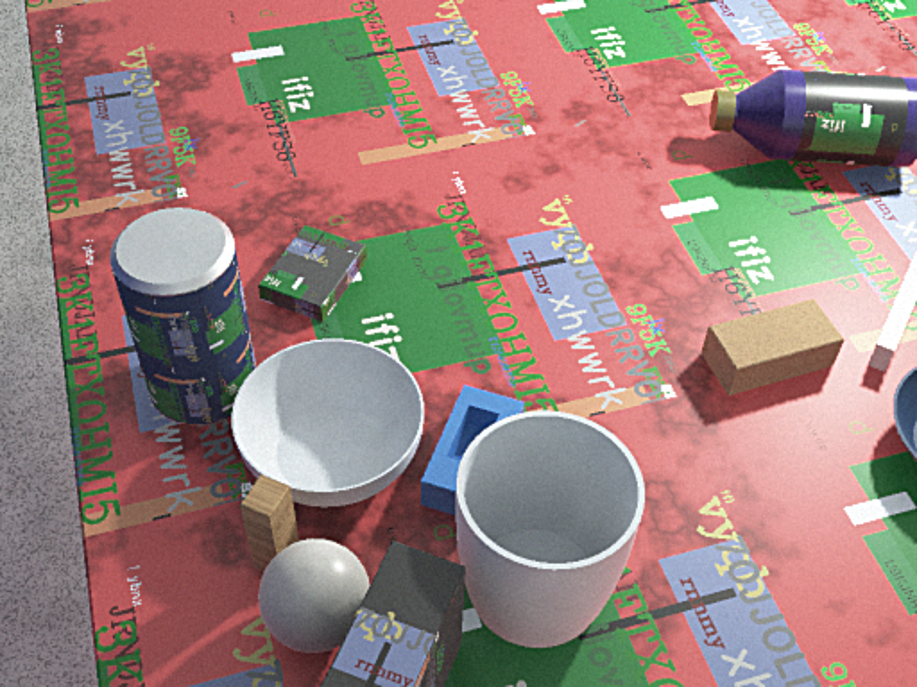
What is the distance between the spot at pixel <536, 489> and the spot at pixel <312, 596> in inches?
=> about 5.4 in
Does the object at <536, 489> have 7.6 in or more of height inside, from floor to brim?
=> no
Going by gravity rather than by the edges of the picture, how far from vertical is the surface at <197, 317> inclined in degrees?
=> about 0 degrees
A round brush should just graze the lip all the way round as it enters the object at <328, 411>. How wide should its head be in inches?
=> about 4.1 in
